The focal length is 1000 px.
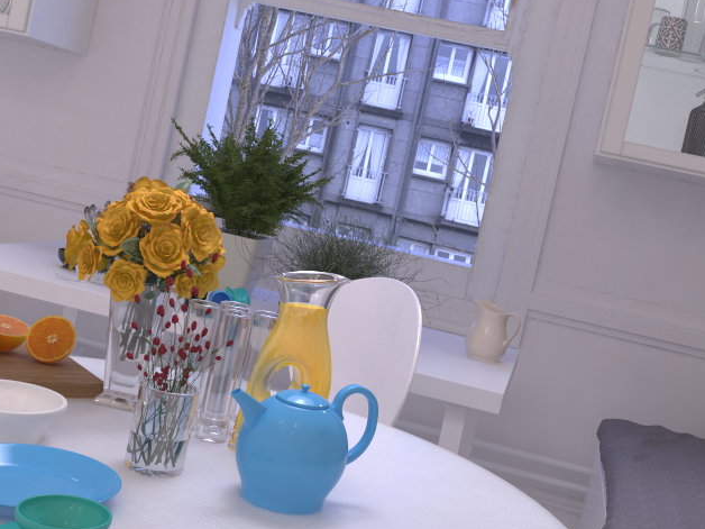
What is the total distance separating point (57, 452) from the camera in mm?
1206

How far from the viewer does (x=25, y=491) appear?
1.11 m

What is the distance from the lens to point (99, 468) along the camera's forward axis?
1.18 metres

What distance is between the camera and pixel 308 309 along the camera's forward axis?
4.58 ft

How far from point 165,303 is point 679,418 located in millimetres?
2180

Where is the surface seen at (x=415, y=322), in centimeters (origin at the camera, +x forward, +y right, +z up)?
(192, 12, -11)

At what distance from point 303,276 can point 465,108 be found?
209 inches

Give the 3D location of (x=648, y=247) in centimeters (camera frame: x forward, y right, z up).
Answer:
(316, 95, 5)

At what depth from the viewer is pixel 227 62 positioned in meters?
3.57

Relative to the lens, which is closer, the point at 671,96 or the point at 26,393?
the point at 26,393

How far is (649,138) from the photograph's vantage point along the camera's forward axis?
2.77m

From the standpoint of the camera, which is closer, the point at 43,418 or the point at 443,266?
the point at 43,418

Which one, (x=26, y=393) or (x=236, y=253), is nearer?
(x=26, y=393)

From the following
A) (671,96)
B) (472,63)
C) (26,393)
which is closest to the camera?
(26,393)

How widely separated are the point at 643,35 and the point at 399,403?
1.47m

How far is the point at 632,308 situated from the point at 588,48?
852mm

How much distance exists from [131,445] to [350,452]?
0.27m

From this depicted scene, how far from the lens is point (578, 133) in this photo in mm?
3189

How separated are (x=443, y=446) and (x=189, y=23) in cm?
185

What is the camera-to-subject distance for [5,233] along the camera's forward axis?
3.65m

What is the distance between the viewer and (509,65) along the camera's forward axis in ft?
21.3

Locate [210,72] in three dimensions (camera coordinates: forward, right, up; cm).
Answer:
(349, -49, 67)

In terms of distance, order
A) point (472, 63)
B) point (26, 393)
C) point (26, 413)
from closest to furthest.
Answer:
point (26, 413) < point (26, 393) < point (472, 63)
